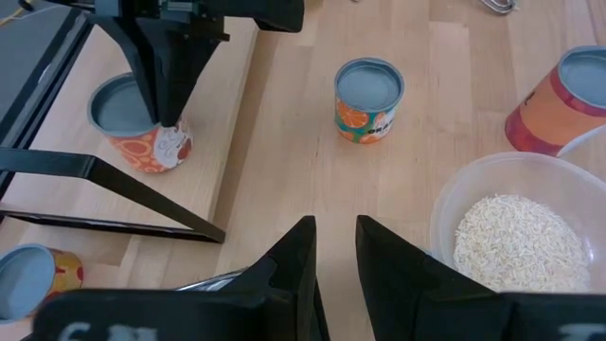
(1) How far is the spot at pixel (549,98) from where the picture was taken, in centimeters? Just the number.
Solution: 25.5
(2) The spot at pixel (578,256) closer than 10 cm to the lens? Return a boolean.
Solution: False
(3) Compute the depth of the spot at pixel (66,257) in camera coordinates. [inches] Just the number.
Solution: 11.0
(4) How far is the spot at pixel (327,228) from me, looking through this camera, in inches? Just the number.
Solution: 11.5
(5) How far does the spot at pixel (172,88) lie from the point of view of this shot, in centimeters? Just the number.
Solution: 21.0
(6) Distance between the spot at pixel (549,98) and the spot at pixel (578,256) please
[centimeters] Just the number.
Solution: 13.3
